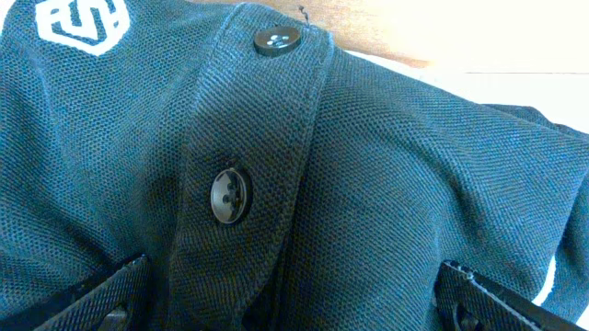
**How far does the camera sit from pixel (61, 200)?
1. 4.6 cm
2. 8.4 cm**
2

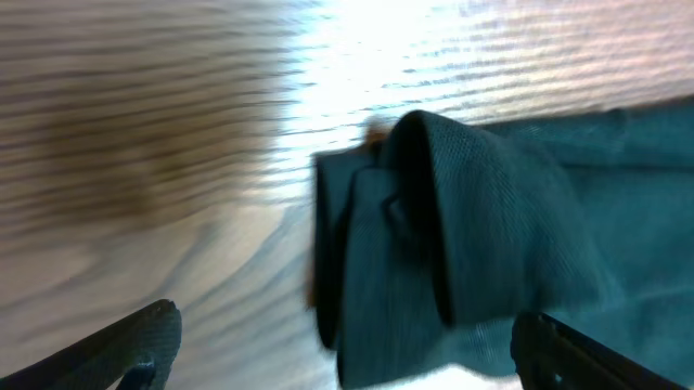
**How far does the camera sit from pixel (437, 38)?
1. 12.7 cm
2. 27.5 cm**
1

